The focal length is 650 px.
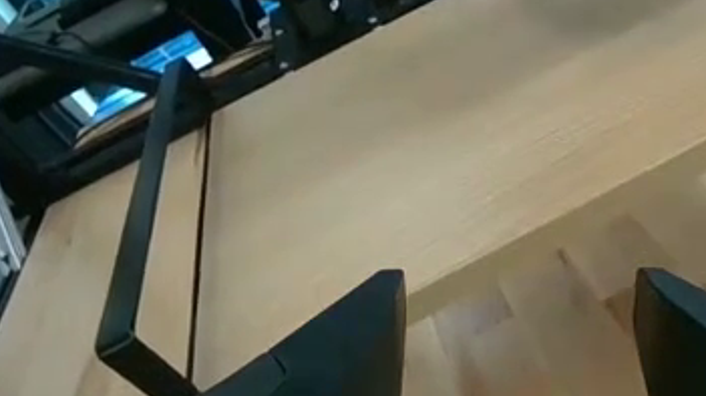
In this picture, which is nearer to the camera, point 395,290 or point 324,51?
point 395,290

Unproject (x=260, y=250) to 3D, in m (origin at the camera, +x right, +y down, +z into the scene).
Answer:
(-0.032, 0.019, 0.245)

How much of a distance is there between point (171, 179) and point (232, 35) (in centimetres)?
80.4

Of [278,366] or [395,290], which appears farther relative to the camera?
[395,290]

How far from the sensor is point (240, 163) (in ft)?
1.00

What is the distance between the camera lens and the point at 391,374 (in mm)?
93

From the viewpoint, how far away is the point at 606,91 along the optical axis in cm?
21.6

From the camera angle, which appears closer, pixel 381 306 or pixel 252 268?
pixel 381 306

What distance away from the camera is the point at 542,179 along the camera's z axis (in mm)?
199

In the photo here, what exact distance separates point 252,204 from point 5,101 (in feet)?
2.94

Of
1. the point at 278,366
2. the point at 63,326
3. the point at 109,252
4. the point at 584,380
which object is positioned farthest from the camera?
the point at 109,252

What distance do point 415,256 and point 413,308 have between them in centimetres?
1.7

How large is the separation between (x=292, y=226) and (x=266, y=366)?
0.17 meters

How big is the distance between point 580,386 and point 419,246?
154 millimetres

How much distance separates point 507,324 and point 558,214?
182mm

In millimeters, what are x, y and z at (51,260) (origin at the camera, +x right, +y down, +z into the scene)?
(-282, 59, 678)

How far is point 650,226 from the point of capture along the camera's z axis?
35.0cm

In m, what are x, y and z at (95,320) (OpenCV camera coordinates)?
(-0.199, 0.096, 0.557)

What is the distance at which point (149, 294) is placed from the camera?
22.6cm

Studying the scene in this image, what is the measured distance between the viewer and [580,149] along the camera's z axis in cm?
20.1

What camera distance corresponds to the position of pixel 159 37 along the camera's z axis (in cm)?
105.7

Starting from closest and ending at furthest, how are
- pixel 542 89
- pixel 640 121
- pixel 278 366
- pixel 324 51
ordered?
pixel 278 366, pixel 640 121, pixel 542 89, pixel 324 51

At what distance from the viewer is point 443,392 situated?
1.122ft
